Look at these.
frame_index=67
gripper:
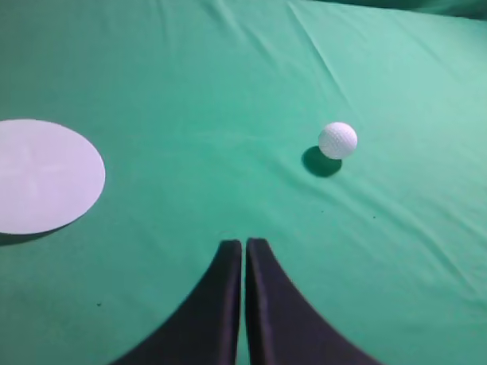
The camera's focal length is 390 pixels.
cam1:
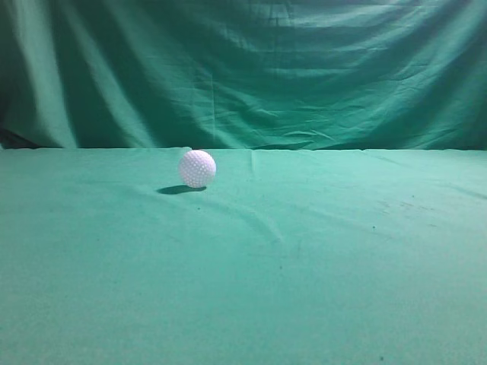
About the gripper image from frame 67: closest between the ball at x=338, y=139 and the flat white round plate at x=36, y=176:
the flat white round plate
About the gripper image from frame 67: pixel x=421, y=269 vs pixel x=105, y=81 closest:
pixel x=421, y=269
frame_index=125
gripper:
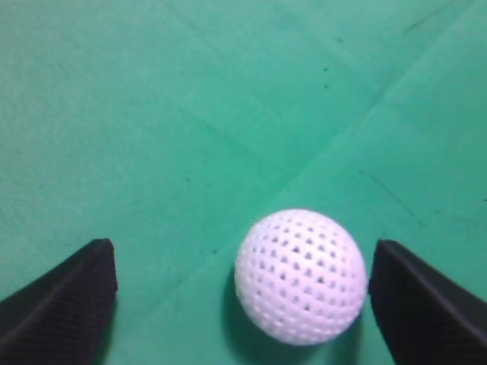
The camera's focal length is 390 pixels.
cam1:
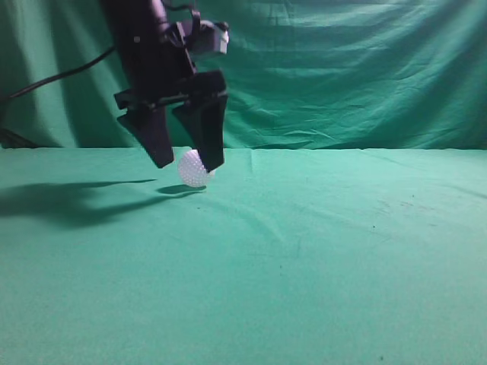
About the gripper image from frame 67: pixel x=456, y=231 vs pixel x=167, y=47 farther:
pixel x=167, y=47
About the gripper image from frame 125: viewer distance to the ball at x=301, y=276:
10.9 cm
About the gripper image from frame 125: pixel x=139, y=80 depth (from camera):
14.0 cm
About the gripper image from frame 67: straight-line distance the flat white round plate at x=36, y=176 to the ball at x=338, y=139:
27.8 cm
